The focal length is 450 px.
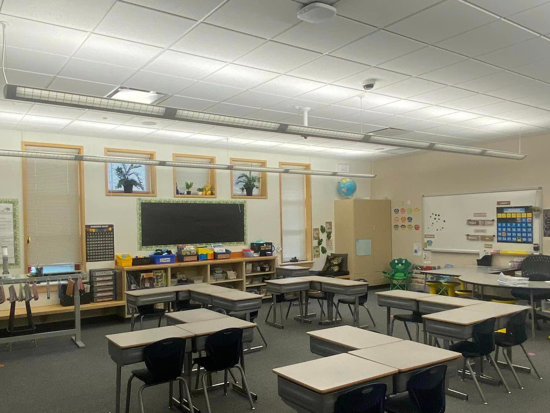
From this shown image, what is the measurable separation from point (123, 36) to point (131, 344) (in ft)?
8.20

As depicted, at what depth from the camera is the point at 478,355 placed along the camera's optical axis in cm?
429

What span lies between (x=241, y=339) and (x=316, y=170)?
7.09 metres

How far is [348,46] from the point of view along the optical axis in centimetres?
400

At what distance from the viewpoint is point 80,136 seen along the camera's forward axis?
301 inches

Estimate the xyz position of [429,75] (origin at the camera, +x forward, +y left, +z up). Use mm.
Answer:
(4845, -1617, 1370)

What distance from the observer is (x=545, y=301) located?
7.90 meters

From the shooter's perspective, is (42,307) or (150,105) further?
(42,307)

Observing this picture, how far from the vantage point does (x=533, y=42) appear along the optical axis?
4.01m

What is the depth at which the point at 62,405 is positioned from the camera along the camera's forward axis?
4.10 m

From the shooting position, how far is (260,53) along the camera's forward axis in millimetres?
4105

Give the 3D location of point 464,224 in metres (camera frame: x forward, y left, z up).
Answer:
(9.65, -4.02, -0.40)

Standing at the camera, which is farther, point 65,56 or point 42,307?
point 42,307

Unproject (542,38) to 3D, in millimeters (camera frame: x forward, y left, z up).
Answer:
(3934, -2253, 1410)

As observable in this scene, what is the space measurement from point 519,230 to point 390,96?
482cm

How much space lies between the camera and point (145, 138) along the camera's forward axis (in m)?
7.97

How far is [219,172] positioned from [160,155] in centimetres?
130

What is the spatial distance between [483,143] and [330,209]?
3.60m

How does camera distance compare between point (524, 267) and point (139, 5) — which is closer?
point (139, 5)

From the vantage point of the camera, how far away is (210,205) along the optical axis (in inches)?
356

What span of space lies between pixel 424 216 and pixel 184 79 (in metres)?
7.39

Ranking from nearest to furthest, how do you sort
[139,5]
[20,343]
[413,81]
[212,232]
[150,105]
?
[139,5] < [150,105] < [413,81] < [20,343] < [212,232]

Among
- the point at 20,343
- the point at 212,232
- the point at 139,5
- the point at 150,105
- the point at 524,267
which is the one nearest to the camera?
the point at 139,5
